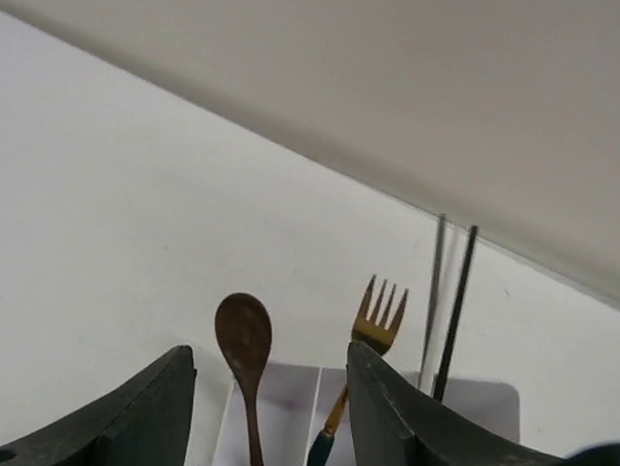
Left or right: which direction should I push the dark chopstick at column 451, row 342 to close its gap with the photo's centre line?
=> left
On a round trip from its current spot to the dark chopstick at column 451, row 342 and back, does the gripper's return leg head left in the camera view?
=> yes
